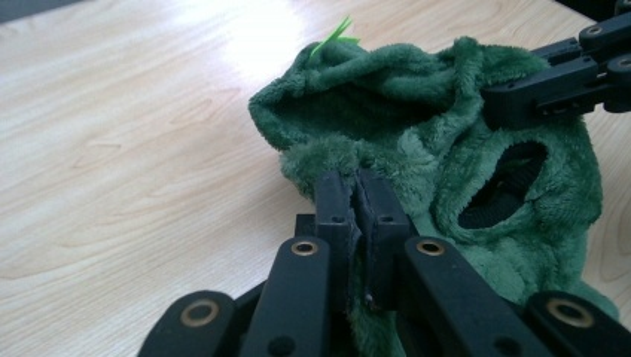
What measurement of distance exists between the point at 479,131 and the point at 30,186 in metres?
0.27

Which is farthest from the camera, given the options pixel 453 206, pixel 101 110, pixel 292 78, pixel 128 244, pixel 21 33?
pixel 21 33

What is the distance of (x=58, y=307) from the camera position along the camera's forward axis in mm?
172

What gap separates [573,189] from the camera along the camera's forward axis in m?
0.14

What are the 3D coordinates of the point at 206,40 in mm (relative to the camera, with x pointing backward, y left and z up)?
(-297, 101, 128)

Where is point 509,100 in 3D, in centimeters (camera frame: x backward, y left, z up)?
(-12.1, -7.3, 3.0)

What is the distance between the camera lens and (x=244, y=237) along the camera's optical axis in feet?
0.66

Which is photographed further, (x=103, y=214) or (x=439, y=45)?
(x=439, y=45)

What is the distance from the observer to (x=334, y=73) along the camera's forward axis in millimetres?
135

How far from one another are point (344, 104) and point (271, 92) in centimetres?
3.5

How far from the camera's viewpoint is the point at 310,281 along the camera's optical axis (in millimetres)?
60

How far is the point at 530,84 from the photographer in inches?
4.59

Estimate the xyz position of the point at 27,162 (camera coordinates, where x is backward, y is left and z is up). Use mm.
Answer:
(-217, 195, 11)

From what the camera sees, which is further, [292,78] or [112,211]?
[112,211]

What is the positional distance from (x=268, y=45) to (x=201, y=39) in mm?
62

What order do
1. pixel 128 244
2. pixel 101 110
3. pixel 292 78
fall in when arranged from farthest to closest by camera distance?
pixel 101 110
pixel 128 244
pixel 292 78

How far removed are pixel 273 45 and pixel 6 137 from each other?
0.21m

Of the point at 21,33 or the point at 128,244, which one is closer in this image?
the point at 128,244

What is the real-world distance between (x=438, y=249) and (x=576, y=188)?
10.6 centimetres

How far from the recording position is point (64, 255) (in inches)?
7.34

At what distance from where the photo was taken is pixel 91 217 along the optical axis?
200 millimetres

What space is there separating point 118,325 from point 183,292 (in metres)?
0.04

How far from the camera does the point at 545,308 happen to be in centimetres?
5.5
